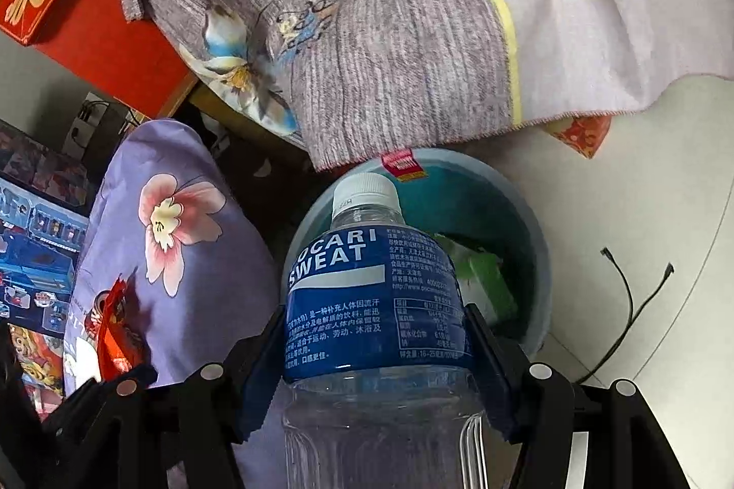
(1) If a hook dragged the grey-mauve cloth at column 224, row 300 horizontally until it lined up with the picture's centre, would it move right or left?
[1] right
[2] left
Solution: 1
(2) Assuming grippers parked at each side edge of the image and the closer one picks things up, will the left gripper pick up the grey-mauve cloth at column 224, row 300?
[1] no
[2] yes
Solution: 2
